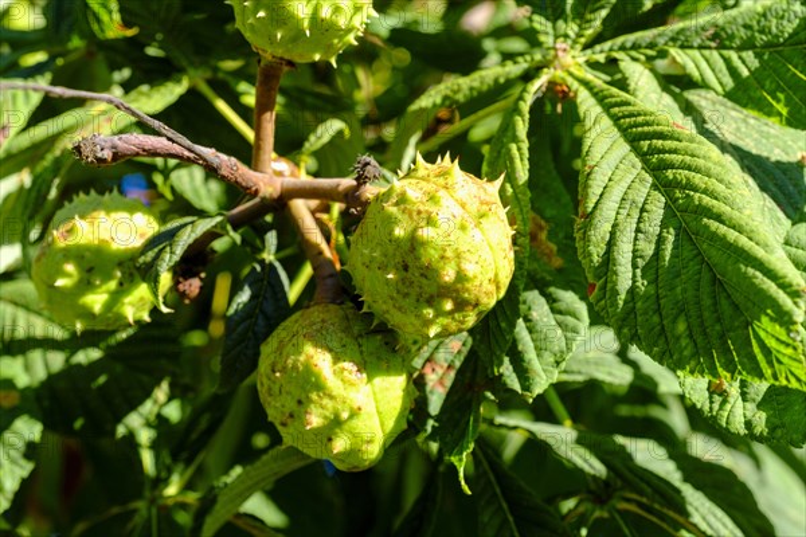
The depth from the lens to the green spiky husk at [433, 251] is 0.42 m.
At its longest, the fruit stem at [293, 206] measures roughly 0.08 m.
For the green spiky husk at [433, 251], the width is 0.05 m.
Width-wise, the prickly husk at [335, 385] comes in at 0.04 m.
